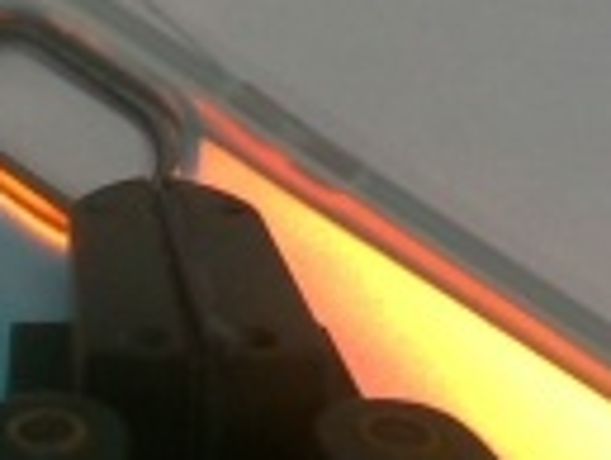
3D dist the point at (438, 106) to the point at (191, 111) - 2.8 cm
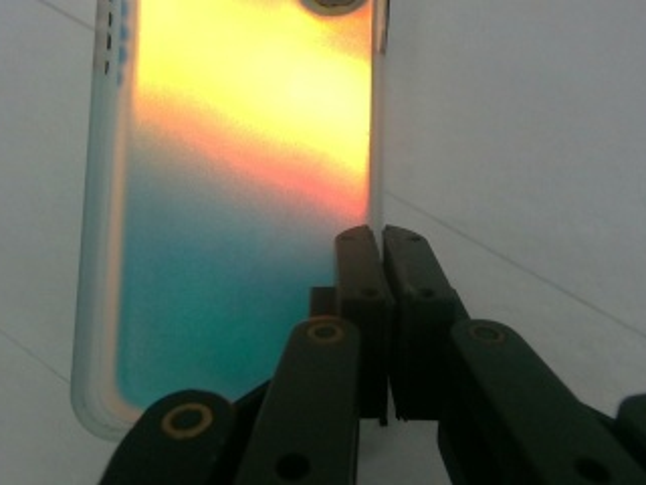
3D dist the phone case at (233, 203) to the point at (188, 176) - 1.3 cm
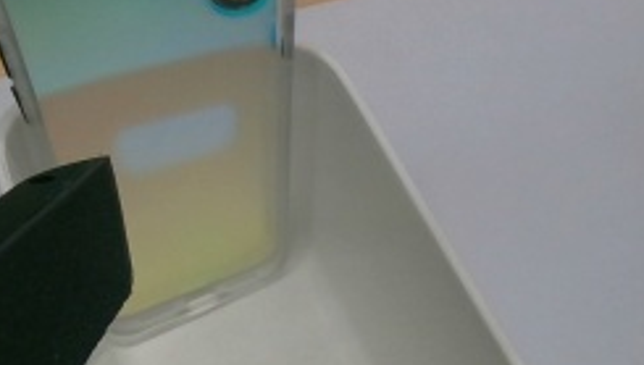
3D dist the phone case at (153, 114) to the point at (103, 103) - 1.6 cm
